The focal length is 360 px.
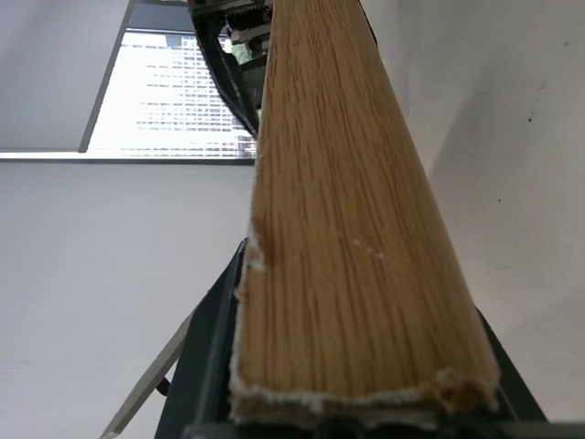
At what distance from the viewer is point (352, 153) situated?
7.4 centimetres

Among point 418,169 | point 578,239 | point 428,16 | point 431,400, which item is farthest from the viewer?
point 428,16

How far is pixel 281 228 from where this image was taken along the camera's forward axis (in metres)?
0.06

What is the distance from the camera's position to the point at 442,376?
5.6 cm

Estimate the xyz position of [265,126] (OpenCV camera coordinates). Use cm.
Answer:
(-0.6, -2.1, 7.9)

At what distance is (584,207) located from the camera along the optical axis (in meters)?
0.10

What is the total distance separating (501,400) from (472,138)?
12.0 centimetres

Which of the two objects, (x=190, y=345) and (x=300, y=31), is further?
(x=300, y=31)

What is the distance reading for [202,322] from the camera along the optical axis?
0.235 ft

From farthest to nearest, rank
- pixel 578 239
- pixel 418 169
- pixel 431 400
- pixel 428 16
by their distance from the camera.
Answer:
pixel 428 16 → pixel 578 239 → pixel 418 169 → pixel 431 400

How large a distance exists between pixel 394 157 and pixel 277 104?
30mm

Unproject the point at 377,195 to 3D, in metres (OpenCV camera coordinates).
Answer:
(0.016, -0.005, 0.068)

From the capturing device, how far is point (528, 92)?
0.398ft

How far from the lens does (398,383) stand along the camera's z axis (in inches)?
2.16

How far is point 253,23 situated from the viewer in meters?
0.20

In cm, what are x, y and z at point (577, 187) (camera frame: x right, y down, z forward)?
(8.4, -1.0, 10.5)

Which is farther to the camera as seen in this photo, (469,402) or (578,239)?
(578,239)

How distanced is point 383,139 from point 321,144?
15mm

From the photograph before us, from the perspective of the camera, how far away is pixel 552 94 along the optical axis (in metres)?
0.11

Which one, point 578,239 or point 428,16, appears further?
point 428,16

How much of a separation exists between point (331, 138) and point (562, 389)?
107 mm

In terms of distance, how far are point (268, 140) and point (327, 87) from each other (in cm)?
2.5

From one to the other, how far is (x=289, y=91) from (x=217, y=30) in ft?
0.46
